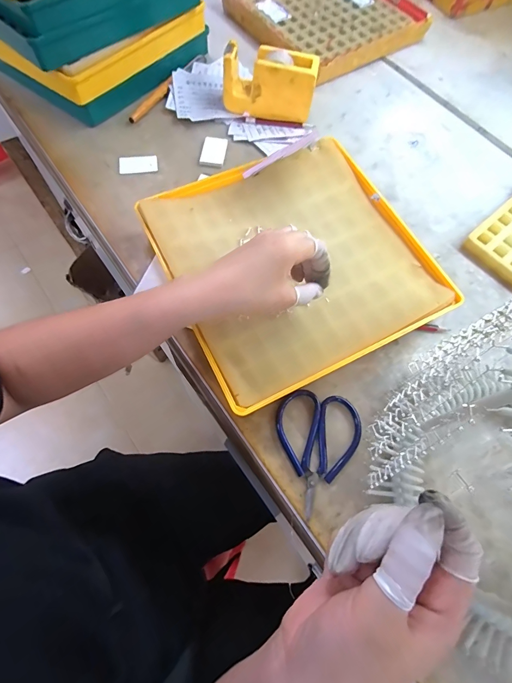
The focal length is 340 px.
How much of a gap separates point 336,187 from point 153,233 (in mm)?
229

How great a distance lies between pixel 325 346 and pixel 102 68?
465 mm

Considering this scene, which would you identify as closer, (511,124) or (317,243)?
(317,243)

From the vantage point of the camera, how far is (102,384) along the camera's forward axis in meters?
1.081

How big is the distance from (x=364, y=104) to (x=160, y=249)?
44.1cm

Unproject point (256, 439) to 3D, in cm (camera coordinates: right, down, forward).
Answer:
(0.1, 9.6, 32.8)

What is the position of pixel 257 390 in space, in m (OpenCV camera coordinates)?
(0.002, 0.048, 0.325)

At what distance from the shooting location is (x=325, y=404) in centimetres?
34.4

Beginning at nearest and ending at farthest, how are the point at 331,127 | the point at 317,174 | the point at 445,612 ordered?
the point at 445,612, the point at 317,174, the point at 331,127

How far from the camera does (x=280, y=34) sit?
59.4cm

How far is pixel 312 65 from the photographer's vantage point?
465mm

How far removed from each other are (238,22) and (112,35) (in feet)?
0.960

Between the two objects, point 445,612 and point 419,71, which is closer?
point 445,612

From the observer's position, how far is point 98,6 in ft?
1.338

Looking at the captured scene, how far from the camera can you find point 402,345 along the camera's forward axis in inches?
15.07

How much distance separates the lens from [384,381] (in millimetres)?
364

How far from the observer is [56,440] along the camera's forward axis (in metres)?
1.032

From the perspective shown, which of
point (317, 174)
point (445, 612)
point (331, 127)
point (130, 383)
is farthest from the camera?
point (130, 383)

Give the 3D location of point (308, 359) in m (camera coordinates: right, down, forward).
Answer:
(0.054, 0.019, 0.346)

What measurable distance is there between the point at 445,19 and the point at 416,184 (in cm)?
47.3

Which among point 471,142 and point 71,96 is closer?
point 71,96

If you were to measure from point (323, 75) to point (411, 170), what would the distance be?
8.75 inches

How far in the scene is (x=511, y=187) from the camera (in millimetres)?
493
